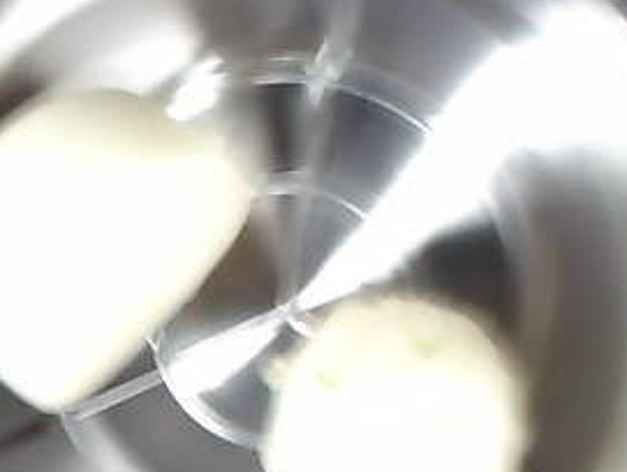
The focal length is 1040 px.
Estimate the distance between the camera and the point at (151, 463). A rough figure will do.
0.22 metres
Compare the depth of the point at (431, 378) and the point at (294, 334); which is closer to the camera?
the point at (431, 378)
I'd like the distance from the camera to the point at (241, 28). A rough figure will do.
0.21 metres
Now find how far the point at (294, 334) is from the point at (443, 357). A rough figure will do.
0.04 metres
